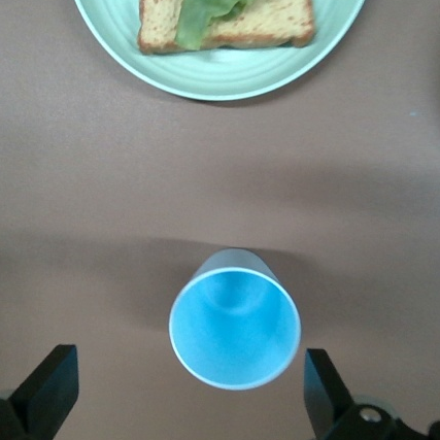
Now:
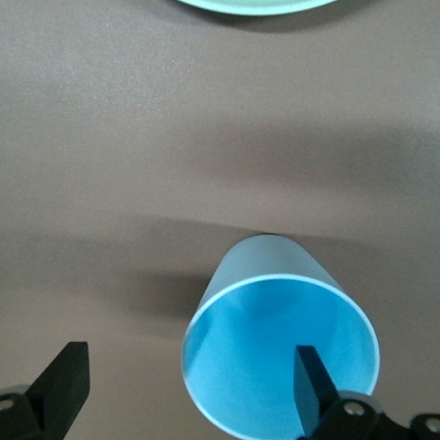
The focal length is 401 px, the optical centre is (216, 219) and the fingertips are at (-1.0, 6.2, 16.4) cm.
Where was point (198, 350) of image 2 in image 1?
[177, 324]
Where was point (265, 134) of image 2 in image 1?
[230, 176]
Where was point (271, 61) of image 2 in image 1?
[232, 127]
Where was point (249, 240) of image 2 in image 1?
[220, 253]
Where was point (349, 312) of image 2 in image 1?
[289, 311]
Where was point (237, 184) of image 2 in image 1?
[211, 212]
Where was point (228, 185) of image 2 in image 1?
[204, 213]
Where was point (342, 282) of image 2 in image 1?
[290, 284]
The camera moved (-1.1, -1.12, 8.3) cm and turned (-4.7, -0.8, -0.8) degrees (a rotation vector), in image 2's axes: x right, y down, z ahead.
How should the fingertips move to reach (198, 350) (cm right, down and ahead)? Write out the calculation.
Match in image 1: (177, 324)
Lens distortion: small
With the camera's turn undone = (177, 324) rotated by (4.7, 0.8, 0.8) degrees = (182, 289)
Parallax in y = 289 - 350 = -61 px
Pixels from centre = 289 - 219 = 70 px
Depth = (focal length · move down - pixels from centre · move ahead) / parallax = (401 · (-1.12) - 70 · 8.3) / (-61) = (-449.12 - 581) / (-61) = -1030.12 / (-61) = 16.9 cm
Right of the camera = (x - centre x) · depth / focal length = (198 - 216) · 16.9 / 401 = -0.8 cm
Down from the camera = (y - centre y) · depth / focal length = (350 - 219) · 16.9 / 401 = 5.5 cm
From the fingertips = (right, down, depth) - fingertips = (-0.8, 5.5, 16.9) - (-1.0, 6.2, 16.4) = (0.2, -0.7, 0.5) cm
Between the fingers? maybe
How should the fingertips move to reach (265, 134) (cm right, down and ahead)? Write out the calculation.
Match in image 1: (230, 176)
Lens distortion: small
With the camera's turn undone = (230, 176) rotated by (4.7, 0.8, 0.8) degrees = (237, 143)
Parallax in x = 237 - 265 = -28 px
Pixels from centre = 237 - 216 = 21 px
Depth = (focal length · move right - pixels from centre · move ahead) / parallax = (401 · (-1.1) - 21 · 8.3) / (-28) = (-441.1 - 174.3) / (-28) = -615.4 / (-28) = 22.0 cm
Right of the camera = (x - centre x) · depth / focal length = (265 - 216) · 22.0 / 401 = 2.7 cm
Down from the camera = (y - centre y) · depth / focal length = (134 - 219) · 22.0 / 401 = -4.7 cm
From the fingertips = (right, down, depth) - fingertips = (2.7, -4.7, 22.0) - (-1.0, 6.2, 16.4) = (3.7, -10.9, 5.6) cm
Between the fingers? no
